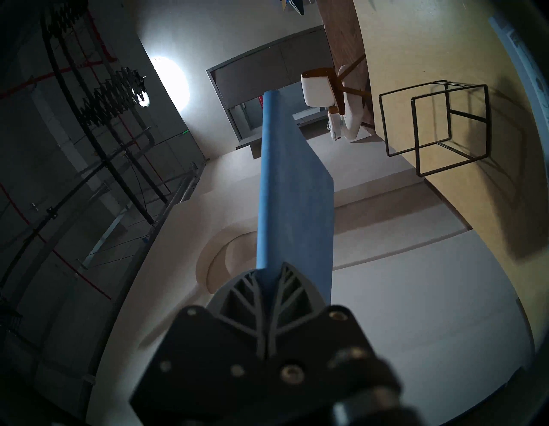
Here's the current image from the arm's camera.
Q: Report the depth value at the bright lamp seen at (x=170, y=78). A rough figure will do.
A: 11 feet
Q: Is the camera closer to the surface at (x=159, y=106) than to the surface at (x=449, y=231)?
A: no
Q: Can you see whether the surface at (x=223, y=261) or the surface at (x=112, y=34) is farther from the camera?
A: the surface at (x=112, y=34)
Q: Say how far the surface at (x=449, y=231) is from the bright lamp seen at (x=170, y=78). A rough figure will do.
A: 15 feet
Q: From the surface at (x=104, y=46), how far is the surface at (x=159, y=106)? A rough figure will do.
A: 6 feet
